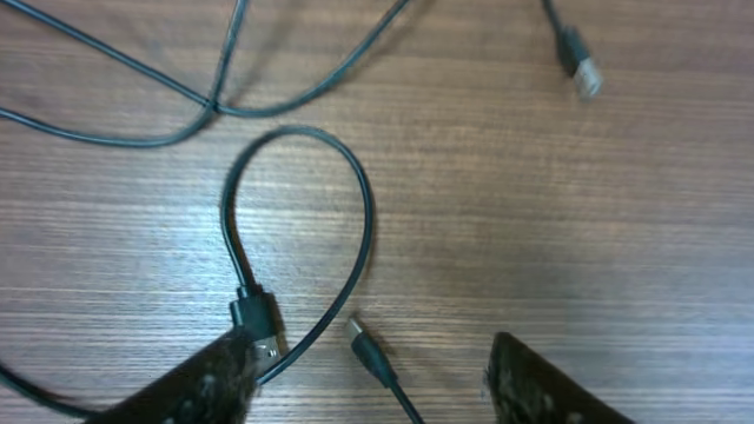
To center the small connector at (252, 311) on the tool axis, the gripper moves 5 centimeters left and 3 centimeters down.
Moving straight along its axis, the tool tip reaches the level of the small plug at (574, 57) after 11 centimeters.
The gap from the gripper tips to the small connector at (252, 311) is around 7 centimeters.
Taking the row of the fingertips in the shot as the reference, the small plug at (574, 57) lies above it.
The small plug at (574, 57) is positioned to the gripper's right.
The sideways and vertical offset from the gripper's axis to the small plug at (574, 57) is 9 centimeters right and 6 centimeters up.
